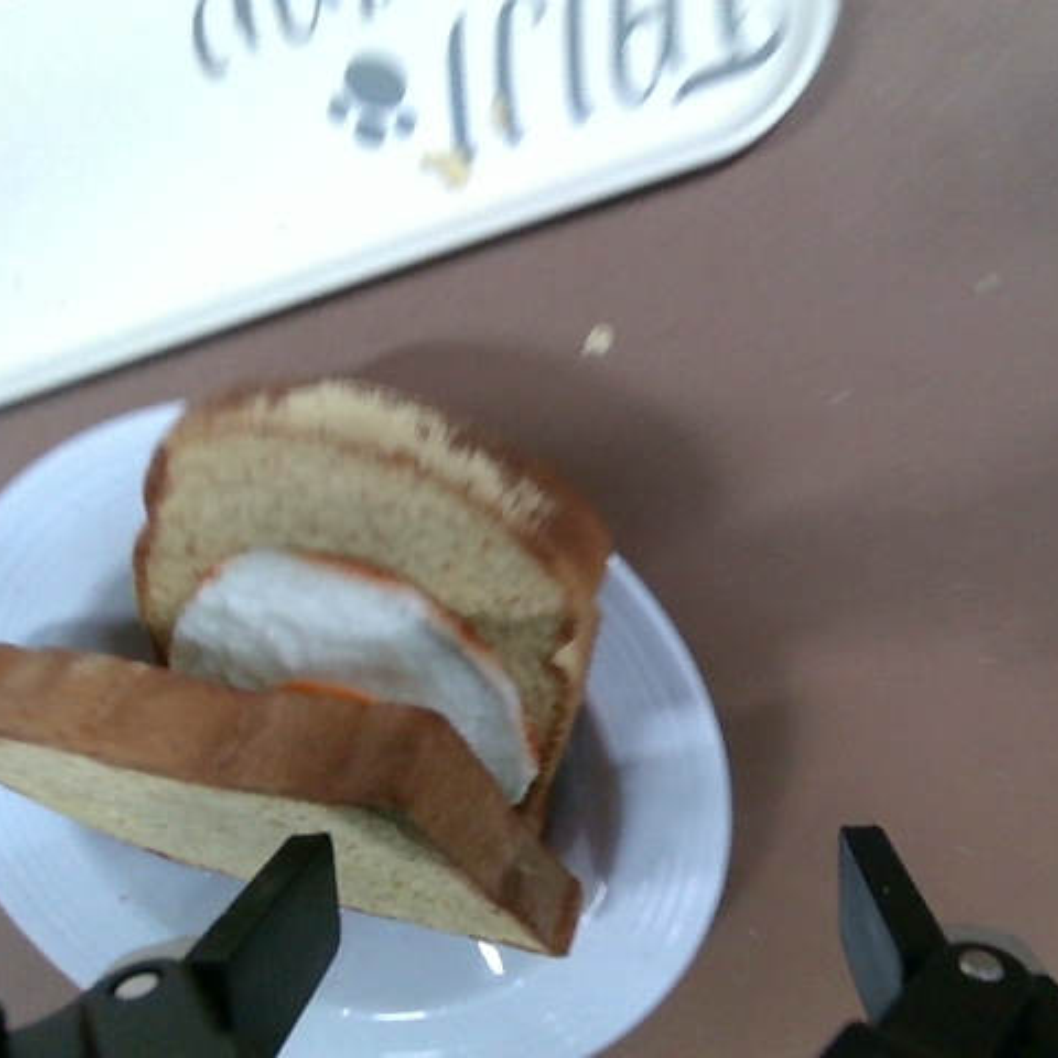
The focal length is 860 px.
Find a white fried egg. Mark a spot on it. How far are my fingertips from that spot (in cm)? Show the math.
Where the fingertips would meet: pixel (592, 842), depth ~ 16.4 cm
White fried egg: pixel (347, 629), depth ~ 17.8 cm
Forward = object depth - fingertip depth = 17.8 - 16.4 = 1.4 cm
Right of the fingertips ~ -5.2 cm
Down from the fingertips ~ -3.9 cm
Total distance = sqrt(forward**2 + right**2 + down**2) = sqrt(1.4**2 + (-5.2)**2 + (-3.9)**2) = 6.6 cm
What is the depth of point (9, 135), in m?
0.206
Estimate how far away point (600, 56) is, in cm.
19.1
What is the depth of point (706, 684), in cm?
24.2
